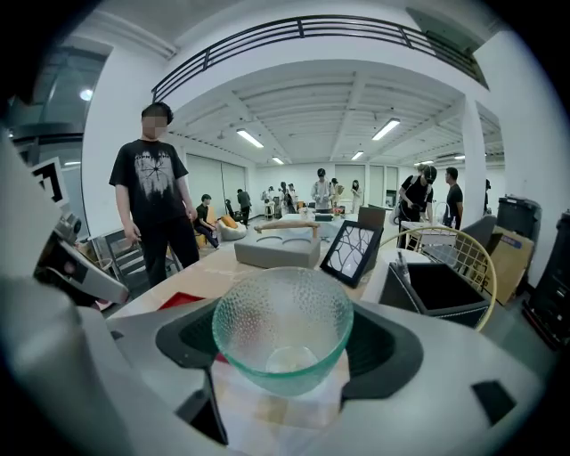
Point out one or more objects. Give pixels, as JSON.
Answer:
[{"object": "cup", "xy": [283, 325]}]

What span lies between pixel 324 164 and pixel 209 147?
4208mm

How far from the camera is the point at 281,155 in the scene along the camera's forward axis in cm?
467.8

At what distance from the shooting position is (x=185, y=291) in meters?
0.265

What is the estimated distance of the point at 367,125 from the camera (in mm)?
2450

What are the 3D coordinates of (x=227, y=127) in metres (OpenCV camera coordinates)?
(-1.313, -2.379, 2.463)

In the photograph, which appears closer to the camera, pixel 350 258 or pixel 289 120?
pixel 350 258

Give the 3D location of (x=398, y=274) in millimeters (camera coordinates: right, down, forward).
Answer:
(119, 44, 114)

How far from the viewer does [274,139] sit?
335.1 cm

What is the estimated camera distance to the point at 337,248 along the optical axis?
334 millimetres

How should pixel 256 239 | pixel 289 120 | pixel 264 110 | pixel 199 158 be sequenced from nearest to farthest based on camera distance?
pixel 256 239
pixel 264 110
pixel 289 120
pixel 199 158

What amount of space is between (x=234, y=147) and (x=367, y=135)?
3935 millimetres

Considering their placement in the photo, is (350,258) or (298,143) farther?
(298,143)

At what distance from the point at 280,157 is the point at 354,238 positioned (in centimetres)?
528.5

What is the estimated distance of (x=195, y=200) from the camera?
3106 millimetres

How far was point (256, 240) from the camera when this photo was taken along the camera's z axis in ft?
1.359

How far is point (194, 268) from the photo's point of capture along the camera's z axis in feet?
1.225

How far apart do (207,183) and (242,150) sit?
1661 millimetres
